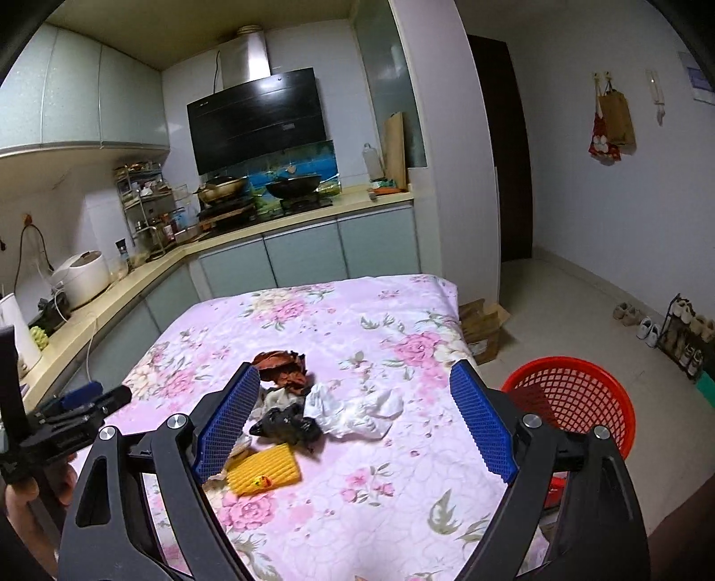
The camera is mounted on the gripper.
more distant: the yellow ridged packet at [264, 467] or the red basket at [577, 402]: red basket
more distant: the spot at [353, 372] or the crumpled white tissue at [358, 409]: spot at [353, 372]
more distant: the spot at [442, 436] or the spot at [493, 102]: spot at [493, 102]
